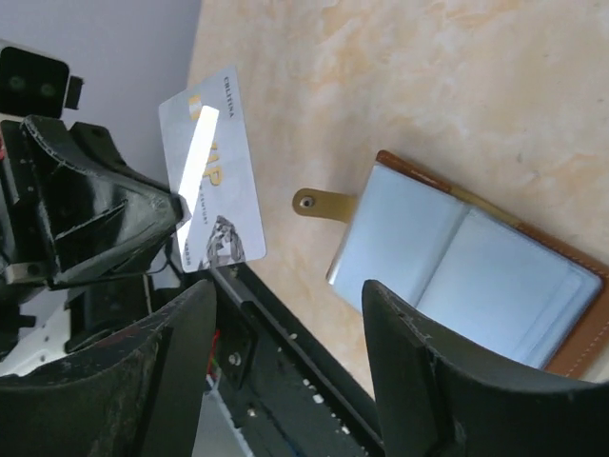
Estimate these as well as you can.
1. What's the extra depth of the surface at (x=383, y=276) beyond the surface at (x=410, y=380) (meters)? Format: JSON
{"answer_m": 0.166}
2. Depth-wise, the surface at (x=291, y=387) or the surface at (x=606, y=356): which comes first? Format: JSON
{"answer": "surface at (x=606, y=356)"}
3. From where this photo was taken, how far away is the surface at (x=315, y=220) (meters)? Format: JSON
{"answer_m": 0.342}
